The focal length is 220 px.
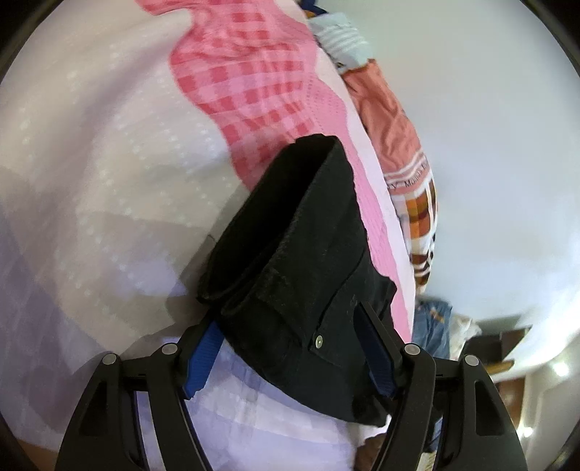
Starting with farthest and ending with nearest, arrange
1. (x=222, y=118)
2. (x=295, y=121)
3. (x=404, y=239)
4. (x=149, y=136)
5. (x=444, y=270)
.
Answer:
(x=444, y=270) > (x=404, y=239) > (x=295, y=121) > (x=222, y=118) > (x=149, y=136)

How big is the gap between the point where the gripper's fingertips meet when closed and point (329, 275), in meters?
0.039

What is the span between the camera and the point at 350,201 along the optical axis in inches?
6.18

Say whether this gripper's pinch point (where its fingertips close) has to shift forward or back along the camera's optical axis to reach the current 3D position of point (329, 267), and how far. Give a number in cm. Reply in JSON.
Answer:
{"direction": "forward", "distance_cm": 2.2}

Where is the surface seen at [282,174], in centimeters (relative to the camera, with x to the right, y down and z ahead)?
(-0.6, -4.9, 15.0)

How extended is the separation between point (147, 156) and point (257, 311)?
3.60 inches

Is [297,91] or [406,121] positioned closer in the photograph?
[297,91]

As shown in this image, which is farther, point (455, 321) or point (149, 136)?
point (455, 321)

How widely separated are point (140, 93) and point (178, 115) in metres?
0.029

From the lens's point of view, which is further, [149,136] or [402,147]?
[402,147]

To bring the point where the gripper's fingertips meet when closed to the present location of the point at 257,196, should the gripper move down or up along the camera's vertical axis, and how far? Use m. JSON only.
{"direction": "up", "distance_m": 0.064}

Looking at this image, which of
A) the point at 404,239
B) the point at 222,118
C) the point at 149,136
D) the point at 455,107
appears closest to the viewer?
the point at 149,136

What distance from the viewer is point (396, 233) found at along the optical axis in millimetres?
566

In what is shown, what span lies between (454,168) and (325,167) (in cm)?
69.6

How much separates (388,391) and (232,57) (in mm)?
232

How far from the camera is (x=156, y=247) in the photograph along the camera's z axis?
0.296ft

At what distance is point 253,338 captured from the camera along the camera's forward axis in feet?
0.301

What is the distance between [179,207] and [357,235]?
13.6 cm

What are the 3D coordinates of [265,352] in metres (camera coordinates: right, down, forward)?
(-0.012, 0.051, 0.096)

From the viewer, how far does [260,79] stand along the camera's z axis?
15.3cm

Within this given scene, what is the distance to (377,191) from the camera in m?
0.438

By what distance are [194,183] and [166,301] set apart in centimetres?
6.4

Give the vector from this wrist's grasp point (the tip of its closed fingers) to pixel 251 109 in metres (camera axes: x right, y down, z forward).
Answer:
(-0.031, -0.141, 0.021)

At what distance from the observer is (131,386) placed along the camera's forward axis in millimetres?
56

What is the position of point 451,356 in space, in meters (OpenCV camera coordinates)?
(1.002, 0.705, 0.992)

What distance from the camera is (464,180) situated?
0.564 m

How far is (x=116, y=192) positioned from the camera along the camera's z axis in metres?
0.075
